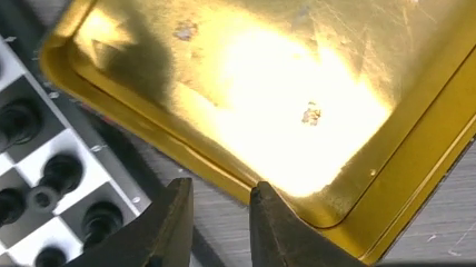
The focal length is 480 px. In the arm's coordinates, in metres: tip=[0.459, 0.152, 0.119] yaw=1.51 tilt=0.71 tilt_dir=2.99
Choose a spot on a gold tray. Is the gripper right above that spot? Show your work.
Gold tray: pixel (296, 25)
Spot straight below the gripper: (206, 133)
Offset right in the image: about 0.045 m
Offset up in the image: about 0.054 m
Image right, in the arm's axes = (cos(yaw), sin(yaw)) = (cos(1.51), sin(1.51)) = (0.061, 0.998)
Image up, in the arm's axes = (-sin(yaw), cos(yaw)) = (-0.998, 0.061)
Move = offset right * image right + offset up * image up = 0.045 * (0.061, 0.998) + 0.054 * (-0.998, 0.061) = (-0.051, 0.048) m
Goal = tip + move = (0.459, 0.152) + (-0.051, 0.048) = (0.408, 0.200) m
Length of the move = sqrt((-0.051)^2 + 0.048^2) = 0.070 m
Lined up (within 0.02 m)? 0.070 >= 0.02, so no
